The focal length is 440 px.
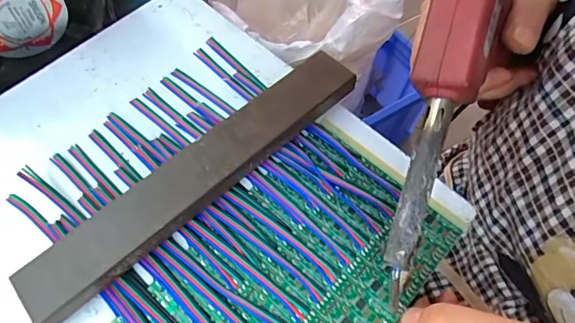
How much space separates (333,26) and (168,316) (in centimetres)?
62.9

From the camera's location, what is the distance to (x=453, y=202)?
0.253 m

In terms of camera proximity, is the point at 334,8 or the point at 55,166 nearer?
the point at 55,166

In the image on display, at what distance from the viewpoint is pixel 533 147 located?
252mm

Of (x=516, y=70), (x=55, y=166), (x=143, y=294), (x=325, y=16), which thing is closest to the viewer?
(x=143, y=294)

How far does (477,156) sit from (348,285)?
138mm

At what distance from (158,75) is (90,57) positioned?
51 millimetres

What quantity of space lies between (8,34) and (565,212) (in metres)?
0.334

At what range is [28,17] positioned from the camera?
0.264 metres

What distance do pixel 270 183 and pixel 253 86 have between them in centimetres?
6.8

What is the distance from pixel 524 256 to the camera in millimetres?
260

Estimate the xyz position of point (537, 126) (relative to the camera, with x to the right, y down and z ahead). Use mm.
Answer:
(133, -19, 251)

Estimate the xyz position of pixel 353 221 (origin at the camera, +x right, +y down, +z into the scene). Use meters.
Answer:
(0.035, 0.032, 0.243)

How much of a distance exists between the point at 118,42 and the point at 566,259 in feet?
0.950

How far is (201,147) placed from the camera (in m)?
0.235

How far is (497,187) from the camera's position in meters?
0.278

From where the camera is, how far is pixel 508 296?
1.053 ft

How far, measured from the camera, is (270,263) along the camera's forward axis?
0.229 metres

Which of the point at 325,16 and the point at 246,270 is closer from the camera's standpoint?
the point at 246,270

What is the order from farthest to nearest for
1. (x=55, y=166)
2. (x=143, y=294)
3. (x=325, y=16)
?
(x=325, y=16) > (x=55, y=166) > (x=143, y=294)

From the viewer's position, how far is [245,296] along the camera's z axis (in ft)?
0.722

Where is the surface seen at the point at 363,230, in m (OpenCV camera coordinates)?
(0.040, 0.036, 0.241)

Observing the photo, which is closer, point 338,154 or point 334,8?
point 338,154
